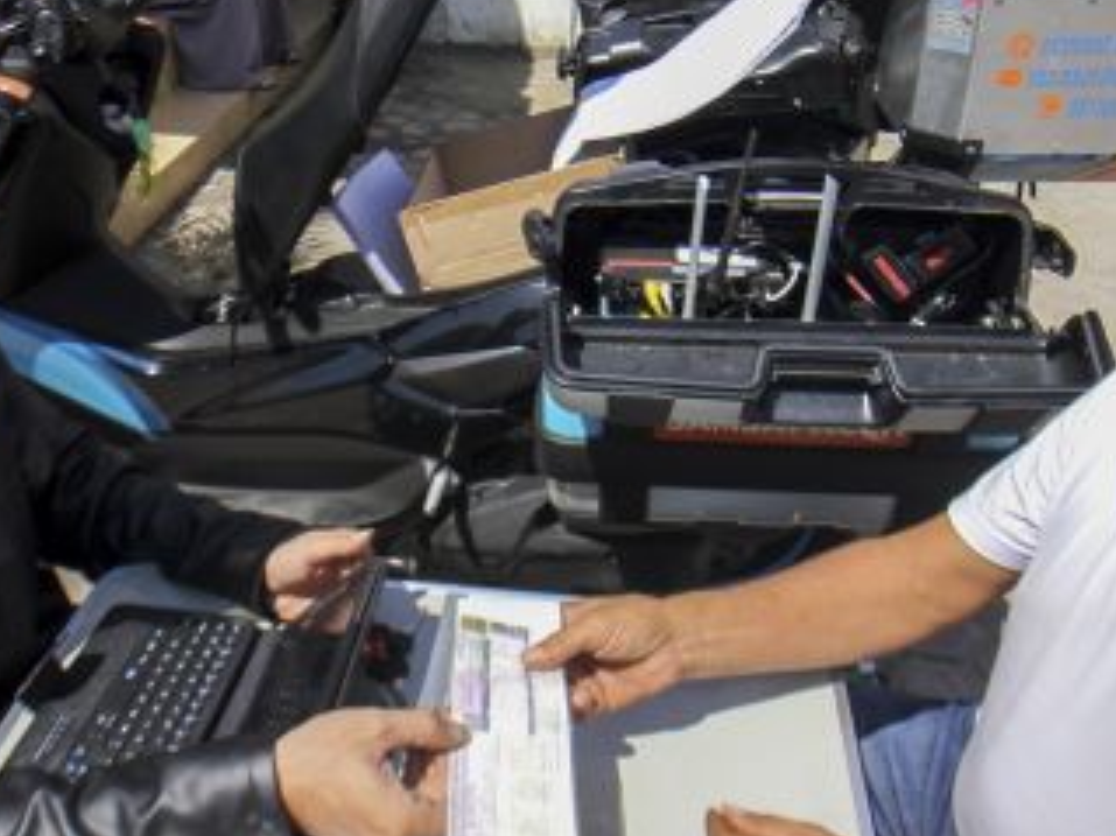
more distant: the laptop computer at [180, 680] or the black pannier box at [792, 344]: The black pannier box
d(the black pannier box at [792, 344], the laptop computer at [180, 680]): 49.0cm
